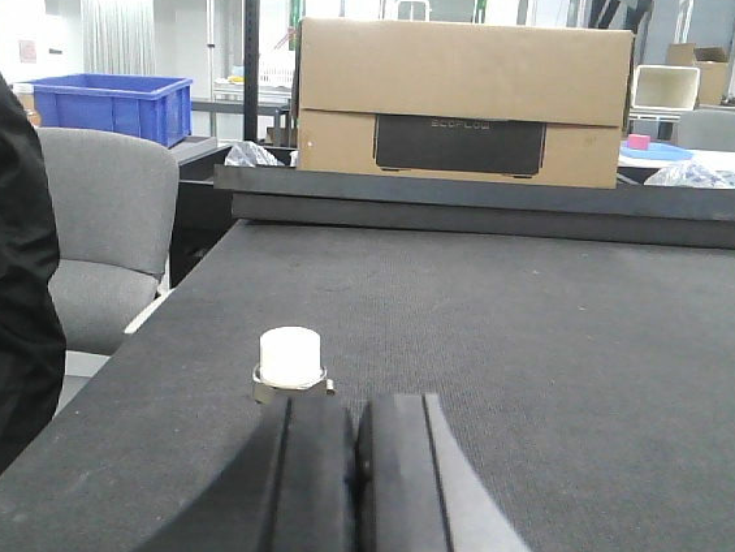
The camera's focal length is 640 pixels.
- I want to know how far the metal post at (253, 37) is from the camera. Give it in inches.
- 72.1in or so.
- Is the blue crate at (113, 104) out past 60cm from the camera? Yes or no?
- Yes
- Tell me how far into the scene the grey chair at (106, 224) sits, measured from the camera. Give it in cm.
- Close to 104.2cm.
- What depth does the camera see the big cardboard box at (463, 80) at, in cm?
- Maybe 85.9cm.
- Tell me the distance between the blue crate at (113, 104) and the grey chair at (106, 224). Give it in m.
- I get 0.357m.
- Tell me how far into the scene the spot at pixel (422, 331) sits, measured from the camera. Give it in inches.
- Depth: 22.9in.
